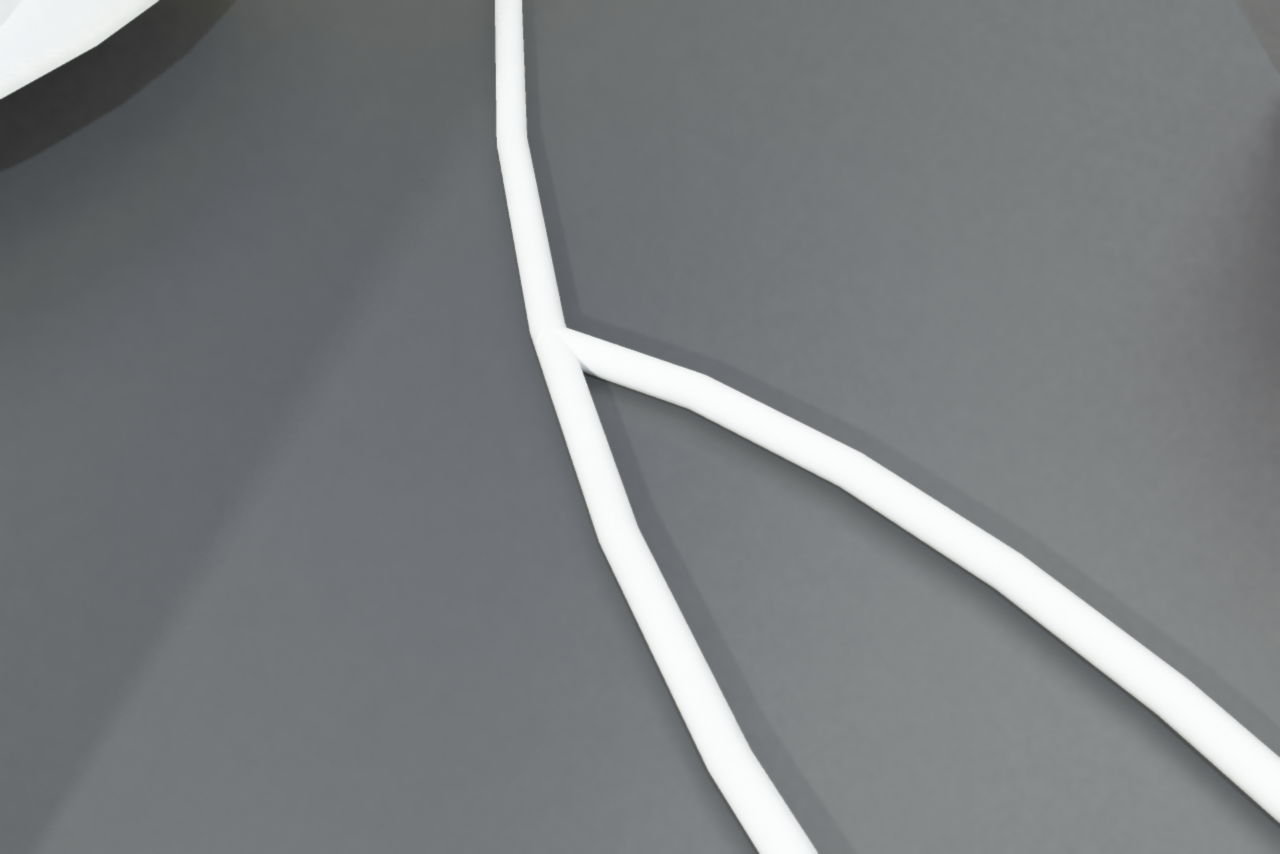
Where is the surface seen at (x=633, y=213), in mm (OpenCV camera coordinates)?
(-1, -34, 272)

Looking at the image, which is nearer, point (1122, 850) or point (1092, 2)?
point (1122, 850)

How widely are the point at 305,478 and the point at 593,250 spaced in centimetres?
6.3

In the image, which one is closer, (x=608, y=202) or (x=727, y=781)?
(x=727, y=781)

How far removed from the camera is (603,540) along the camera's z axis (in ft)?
0.695

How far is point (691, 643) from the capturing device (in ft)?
0.647

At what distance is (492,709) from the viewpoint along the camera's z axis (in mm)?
197

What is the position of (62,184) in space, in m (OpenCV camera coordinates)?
(-0.098, -0.041, 0.285)

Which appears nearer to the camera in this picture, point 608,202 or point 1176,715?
point 1176,715

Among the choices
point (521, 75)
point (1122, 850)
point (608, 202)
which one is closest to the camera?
point (1122, 850)

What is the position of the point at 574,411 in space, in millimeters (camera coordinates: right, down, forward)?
(-9, -2, 228)

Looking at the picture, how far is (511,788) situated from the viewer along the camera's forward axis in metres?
0.189

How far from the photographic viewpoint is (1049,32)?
1.016ft

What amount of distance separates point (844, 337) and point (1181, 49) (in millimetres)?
104

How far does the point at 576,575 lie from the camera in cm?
21.3

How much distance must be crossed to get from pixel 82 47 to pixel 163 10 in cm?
6.0

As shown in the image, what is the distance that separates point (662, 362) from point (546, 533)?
0.032 m

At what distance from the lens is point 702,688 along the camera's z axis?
192mm

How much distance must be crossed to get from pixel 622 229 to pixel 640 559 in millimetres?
78

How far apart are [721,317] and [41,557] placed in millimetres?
101

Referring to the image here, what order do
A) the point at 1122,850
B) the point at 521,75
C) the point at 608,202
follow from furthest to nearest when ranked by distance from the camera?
the point at 521,75
the point at 608,202
the point at 1122,850

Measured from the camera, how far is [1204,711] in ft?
0.611

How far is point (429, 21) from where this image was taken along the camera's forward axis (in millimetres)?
323
